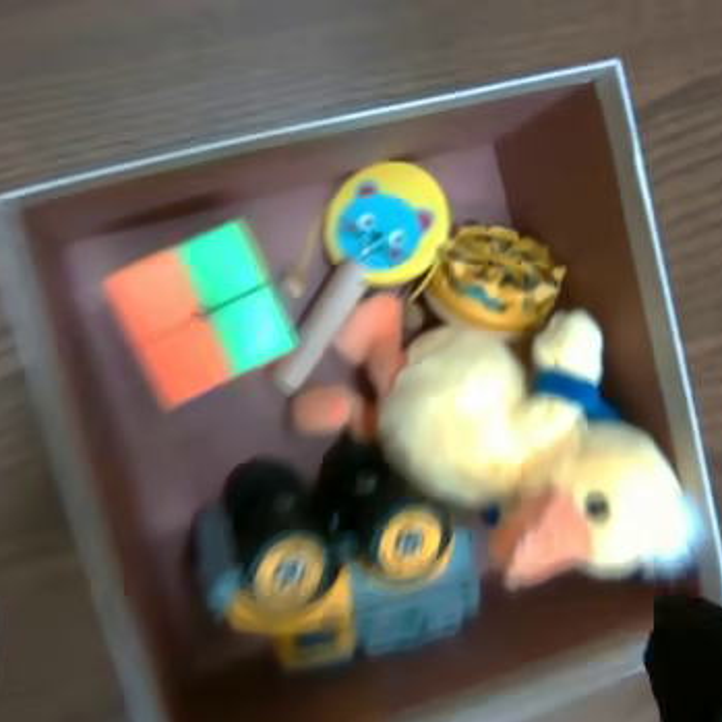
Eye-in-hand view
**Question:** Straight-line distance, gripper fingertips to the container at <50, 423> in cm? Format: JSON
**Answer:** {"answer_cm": 11.9}

